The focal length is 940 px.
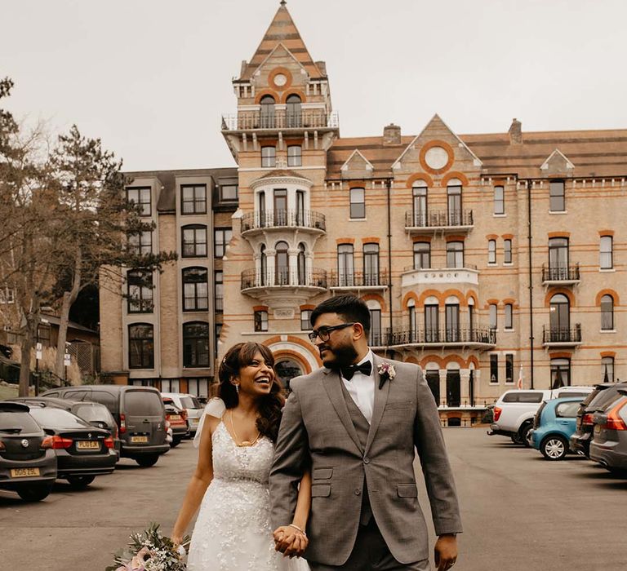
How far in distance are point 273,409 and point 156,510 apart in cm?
896

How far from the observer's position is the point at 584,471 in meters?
20.6

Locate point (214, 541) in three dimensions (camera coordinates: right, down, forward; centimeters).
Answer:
(-58, 150, 554)

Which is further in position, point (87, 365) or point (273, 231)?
point (87, 365)

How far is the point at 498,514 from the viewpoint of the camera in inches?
525

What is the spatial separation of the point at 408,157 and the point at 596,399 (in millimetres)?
37129

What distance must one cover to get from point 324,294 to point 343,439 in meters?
49.8

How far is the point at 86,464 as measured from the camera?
1695 centimetres

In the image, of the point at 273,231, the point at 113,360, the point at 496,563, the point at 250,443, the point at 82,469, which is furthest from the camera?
the point at 113,360

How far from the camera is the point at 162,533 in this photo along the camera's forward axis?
445 inches

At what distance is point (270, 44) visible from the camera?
187 ft

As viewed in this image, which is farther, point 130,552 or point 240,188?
point 240,188

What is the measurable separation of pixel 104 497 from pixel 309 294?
125ft

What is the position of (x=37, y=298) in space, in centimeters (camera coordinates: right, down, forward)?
(-1148, 53, 3925)

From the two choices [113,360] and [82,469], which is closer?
[82,469]

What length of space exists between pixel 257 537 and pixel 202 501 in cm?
51

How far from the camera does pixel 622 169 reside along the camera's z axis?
54281 mm

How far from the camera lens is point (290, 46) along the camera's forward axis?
56688mm

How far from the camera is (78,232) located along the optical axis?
38719mm

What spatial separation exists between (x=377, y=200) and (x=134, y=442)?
114 ft

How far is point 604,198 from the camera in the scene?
53750 mm

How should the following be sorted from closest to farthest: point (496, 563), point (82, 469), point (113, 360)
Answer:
point (496, 563) < point (82, 469) < point (113, 360)

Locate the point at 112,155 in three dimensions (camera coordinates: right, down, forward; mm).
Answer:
(-11458, -7414, 53656)
